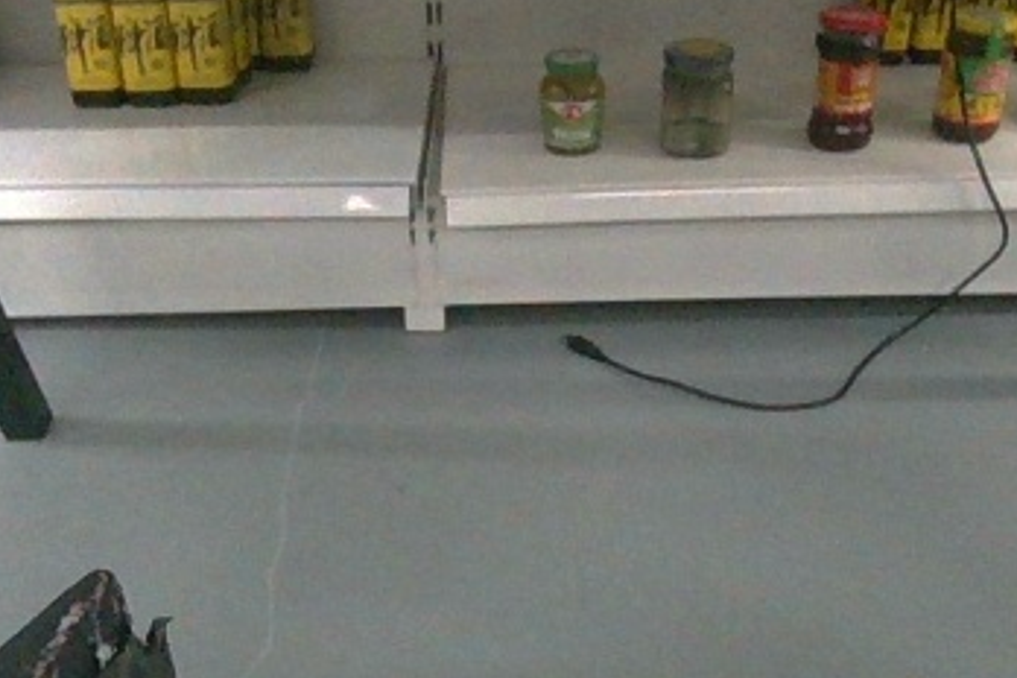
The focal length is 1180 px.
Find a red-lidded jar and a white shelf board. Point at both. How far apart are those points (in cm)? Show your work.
Red-lidded jar: pixel (851, 30), depth ≈ 114.0 cm
White shelf board: pixel (320, 144), depth ≈ 120.8 cm
Offset across the image ≈ 53.7 cm
Depth offset = 120.8 - 114.0 = 6.8 cm
Total distance = √(offset across the image² + depth offset²) = √(53.7² + 6.8²) = 54.1 cm
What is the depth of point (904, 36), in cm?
141.2
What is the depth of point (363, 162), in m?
1.171
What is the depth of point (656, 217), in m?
1.144
